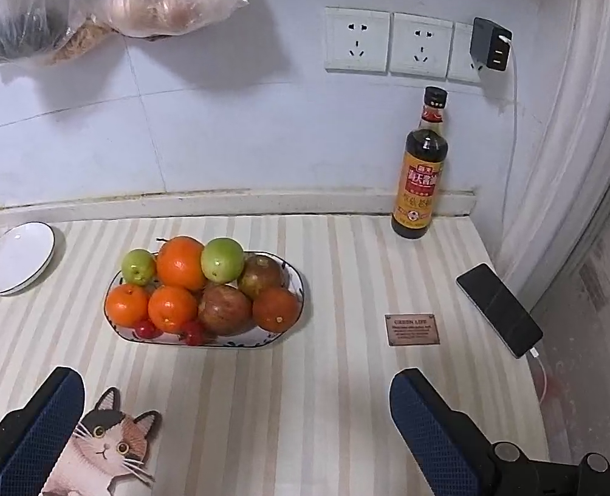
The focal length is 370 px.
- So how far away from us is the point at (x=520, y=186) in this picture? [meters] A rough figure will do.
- About 0.53 m.
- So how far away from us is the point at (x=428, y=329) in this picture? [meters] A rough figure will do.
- About 0.49 m.
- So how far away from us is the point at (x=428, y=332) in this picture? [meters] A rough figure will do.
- About 0.48 m.
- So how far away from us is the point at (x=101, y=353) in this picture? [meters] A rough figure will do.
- About 0.44 m.
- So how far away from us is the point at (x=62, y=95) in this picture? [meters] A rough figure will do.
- About 0.44 m.
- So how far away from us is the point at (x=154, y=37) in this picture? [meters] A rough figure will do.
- About 0.37 m.
